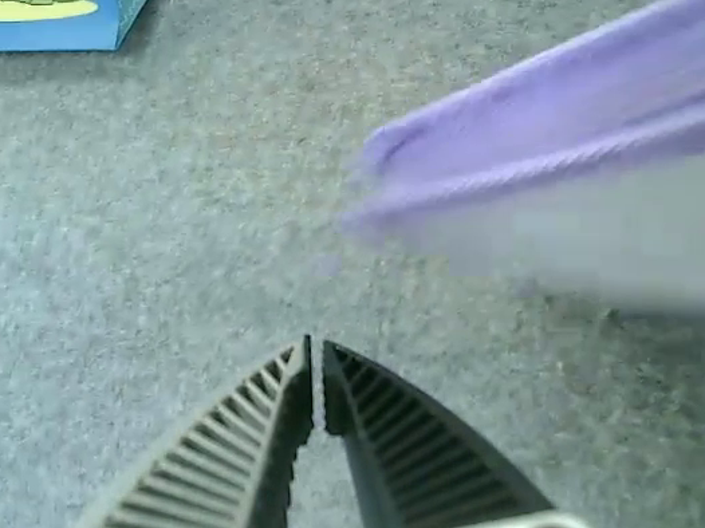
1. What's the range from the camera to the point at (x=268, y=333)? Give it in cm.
roughly 32.7 centimeters
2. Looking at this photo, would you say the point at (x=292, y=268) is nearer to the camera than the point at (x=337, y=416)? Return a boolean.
false
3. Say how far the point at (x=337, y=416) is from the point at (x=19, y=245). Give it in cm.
roughly 34.0 centimeters
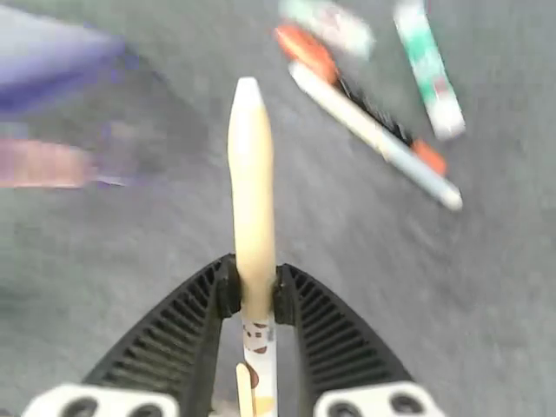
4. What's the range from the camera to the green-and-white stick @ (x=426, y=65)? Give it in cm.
roughly 26.3 centimeters
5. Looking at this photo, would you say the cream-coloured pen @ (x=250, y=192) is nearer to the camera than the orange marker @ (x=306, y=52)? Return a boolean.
true
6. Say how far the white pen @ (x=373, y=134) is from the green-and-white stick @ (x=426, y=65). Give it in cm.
roughly 5.5 centimeters
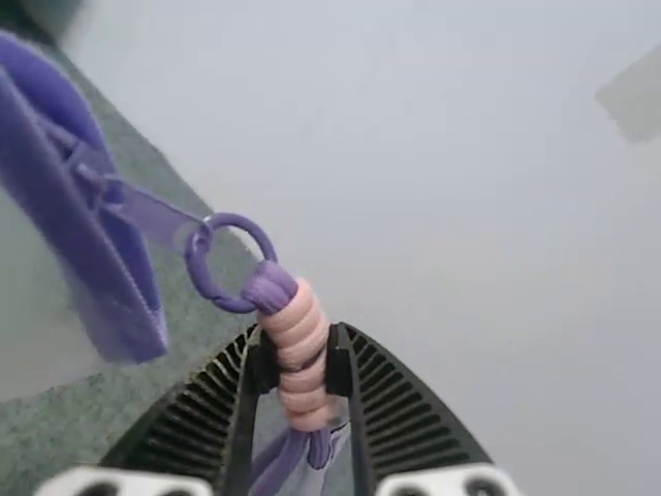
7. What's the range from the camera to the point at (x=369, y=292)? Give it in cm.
roughly 48.4 centimeters
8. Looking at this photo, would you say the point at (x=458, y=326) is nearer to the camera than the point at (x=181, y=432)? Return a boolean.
false
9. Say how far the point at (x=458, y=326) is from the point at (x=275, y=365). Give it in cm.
roughly 37.7 centimeters
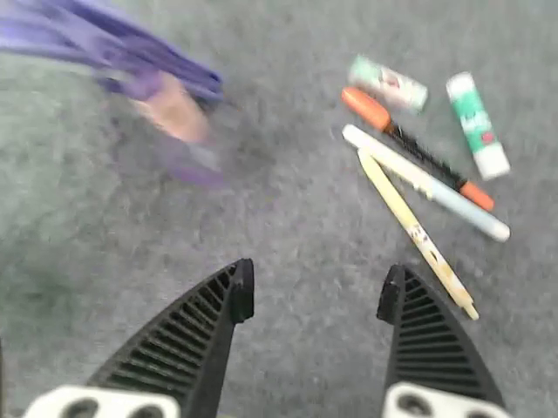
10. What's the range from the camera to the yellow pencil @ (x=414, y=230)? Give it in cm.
roughly 28.0 centimeters
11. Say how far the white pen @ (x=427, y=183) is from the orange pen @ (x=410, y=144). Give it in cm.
roughly 3.4 centimeters
